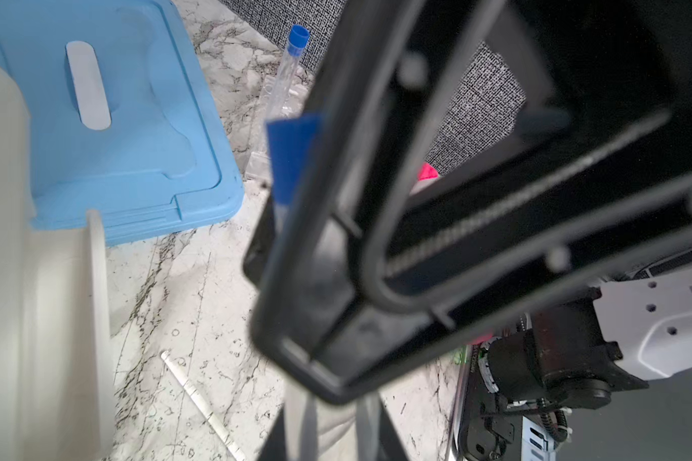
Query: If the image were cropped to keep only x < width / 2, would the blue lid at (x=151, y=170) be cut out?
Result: No.
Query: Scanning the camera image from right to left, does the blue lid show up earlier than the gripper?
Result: No.
